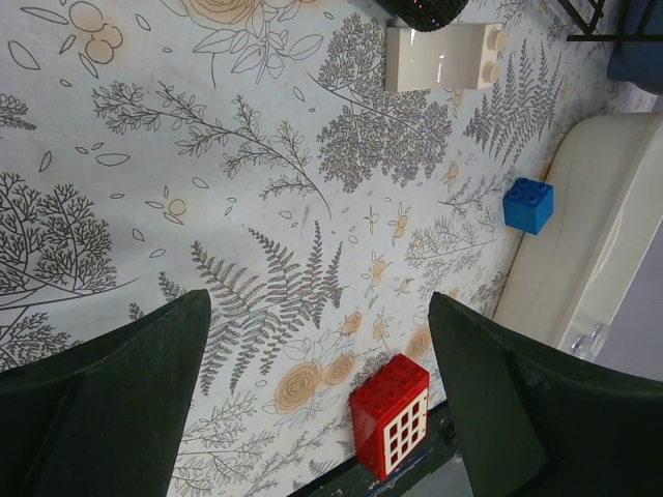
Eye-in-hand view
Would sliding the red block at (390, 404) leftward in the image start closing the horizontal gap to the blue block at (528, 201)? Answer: no
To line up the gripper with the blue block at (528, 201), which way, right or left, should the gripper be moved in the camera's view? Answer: right
